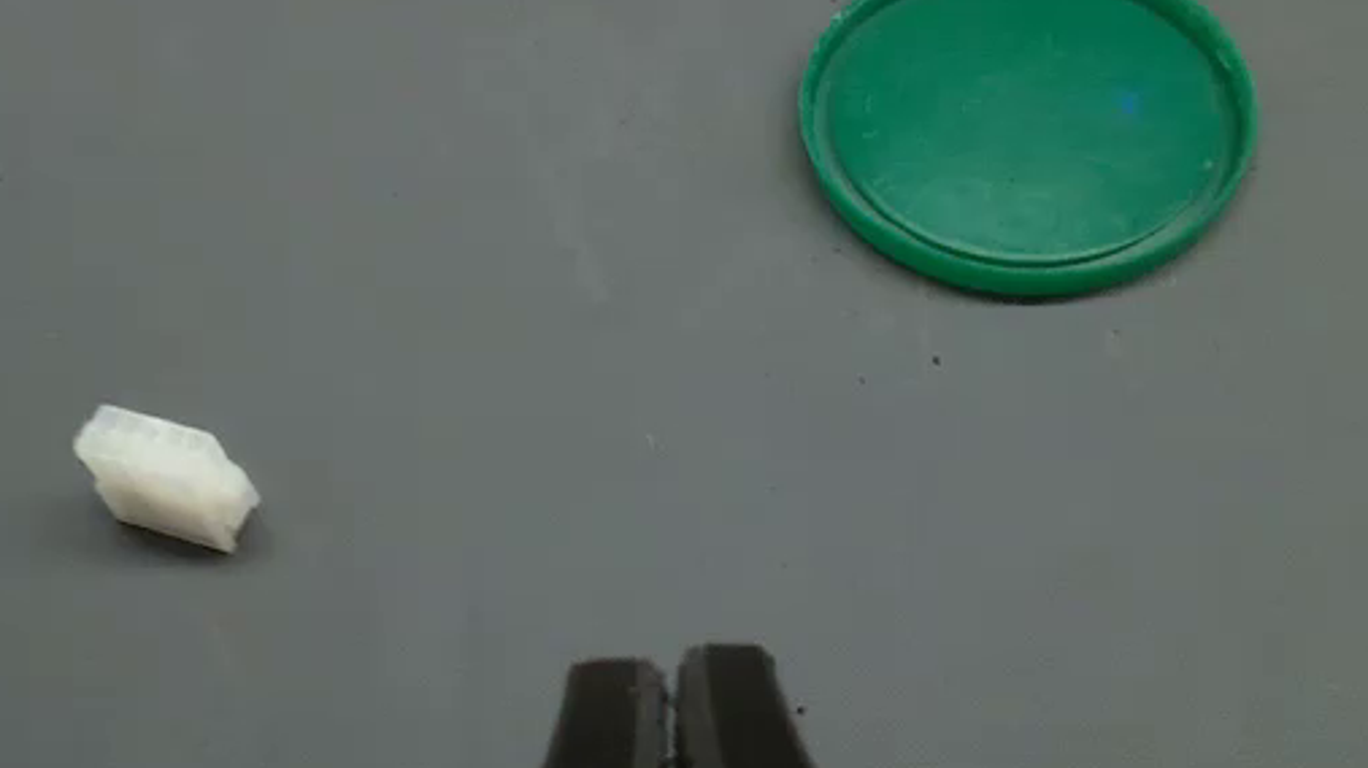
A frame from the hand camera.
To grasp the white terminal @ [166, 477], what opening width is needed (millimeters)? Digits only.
19
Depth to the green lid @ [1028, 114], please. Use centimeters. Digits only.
32.9
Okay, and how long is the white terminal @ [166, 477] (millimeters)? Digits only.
33
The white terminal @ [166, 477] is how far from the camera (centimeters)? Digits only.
28.4
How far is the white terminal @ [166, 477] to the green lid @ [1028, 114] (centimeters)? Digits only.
18.0
